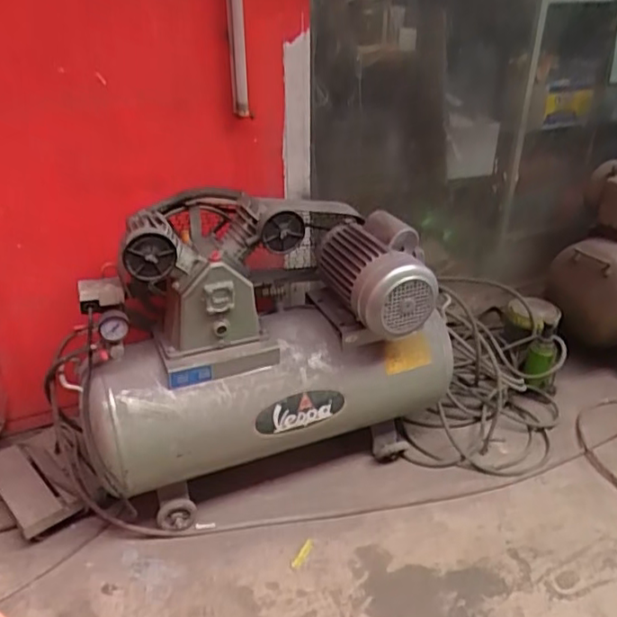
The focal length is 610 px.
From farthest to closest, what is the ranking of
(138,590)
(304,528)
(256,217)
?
(304,528)
(138,590)
(256,217)

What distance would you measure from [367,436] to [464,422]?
366 mm

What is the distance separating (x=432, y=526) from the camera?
152.3cm

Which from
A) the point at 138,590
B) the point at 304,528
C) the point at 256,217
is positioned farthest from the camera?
the point at 304,528

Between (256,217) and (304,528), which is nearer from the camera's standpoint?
(256,217)

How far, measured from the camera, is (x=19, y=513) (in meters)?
1.47

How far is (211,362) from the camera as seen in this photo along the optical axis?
4.365 feet

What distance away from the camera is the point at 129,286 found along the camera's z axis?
56.17 inches

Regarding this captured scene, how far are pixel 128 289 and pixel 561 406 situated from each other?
134.3 centimetres

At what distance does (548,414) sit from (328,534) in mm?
806

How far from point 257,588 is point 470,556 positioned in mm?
510

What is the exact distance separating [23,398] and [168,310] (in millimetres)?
618

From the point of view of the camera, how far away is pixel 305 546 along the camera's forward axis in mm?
1449

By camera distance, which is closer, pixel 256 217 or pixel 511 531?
pixel 256 217

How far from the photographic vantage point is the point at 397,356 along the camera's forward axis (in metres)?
1.48

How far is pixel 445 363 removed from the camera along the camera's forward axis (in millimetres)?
1595

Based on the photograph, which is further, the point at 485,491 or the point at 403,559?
the point at 485,491

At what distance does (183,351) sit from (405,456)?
72.0 cm

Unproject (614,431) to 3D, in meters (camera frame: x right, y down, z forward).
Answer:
(0.915, 0.367, 1.809)

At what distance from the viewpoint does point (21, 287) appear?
1530 millimetres

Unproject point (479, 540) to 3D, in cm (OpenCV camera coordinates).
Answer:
(41.9, 56.9, 148.2)

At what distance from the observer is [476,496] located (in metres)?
1.62

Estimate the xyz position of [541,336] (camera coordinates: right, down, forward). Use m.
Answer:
(0.726, 0.088, 1.884)
